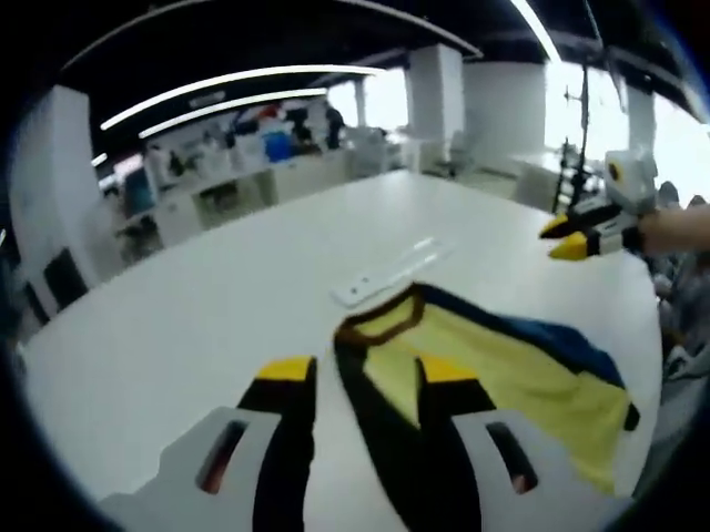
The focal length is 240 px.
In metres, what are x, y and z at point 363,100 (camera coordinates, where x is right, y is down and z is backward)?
(-0.016, -3.652, -4.533)

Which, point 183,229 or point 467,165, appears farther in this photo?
point 467,165

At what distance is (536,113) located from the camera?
2693mm

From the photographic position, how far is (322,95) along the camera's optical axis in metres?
4.461

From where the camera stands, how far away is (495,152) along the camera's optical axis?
3.673m

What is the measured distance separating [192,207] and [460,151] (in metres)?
3.603

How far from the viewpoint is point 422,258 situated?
46.3cm

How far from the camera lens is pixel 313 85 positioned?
427.0 cm

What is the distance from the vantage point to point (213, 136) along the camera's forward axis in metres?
3.958

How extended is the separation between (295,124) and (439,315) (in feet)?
15.500

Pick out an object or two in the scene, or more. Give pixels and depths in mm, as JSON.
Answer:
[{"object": "garment", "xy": [499, 371], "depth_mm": 233}, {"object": "table", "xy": [200, 321], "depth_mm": 340}]

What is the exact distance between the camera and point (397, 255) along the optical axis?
48.1 centimetres

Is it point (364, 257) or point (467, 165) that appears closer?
point (364, 257)

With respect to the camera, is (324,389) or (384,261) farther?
(384,261)

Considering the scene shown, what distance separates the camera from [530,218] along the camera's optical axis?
0.604 m

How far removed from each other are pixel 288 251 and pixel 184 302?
269 millimetres

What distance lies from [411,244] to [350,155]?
82.64 inches

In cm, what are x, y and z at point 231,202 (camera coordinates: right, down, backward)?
(-233.4, -101.1, -360.8)
